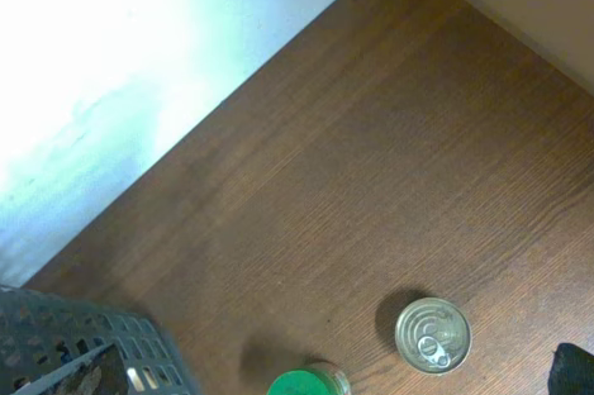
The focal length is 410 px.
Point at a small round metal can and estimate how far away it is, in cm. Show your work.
Pixel: (433, 329)
Edges: (405, 308), (460, 363)
Size in pixels = sqrt((460 - 405)**2 + (363 - 308)**2) = 78 px
Real size ~ 7.4 cm
Depth = focal length * real size / size in pixels = 410 * 7.4 / 78 = 38.9 cm
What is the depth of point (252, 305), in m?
0.503
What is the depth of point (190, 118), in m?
0.575
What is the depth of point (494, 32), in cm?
51.4
